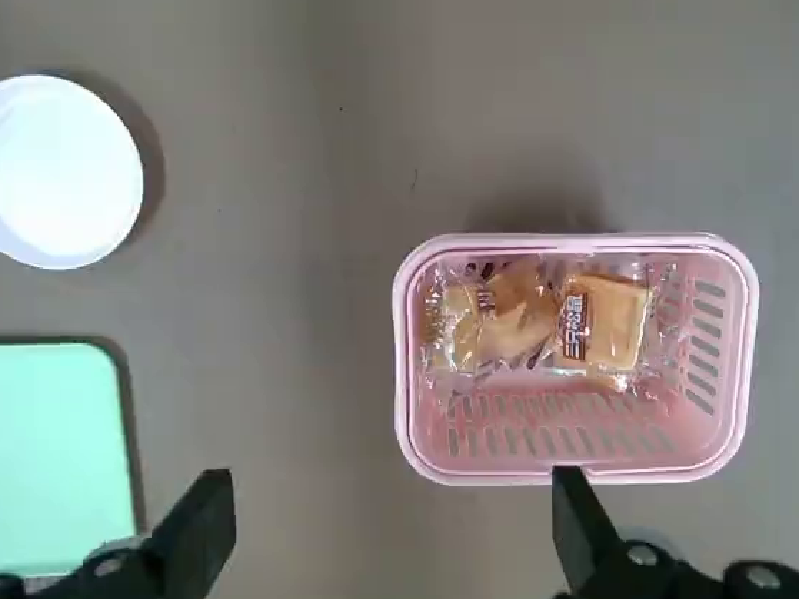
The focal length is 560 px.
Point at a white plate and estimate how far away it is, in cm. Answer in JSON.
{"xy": [56, 170], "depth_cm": 54.3}
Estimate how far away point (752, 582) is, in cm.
8.9
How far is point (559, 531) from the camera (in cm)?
13.2
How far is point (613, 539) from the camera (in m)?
0.10
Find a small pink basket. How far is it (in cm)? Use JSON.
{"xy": [519, 425], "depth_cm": 51.1}
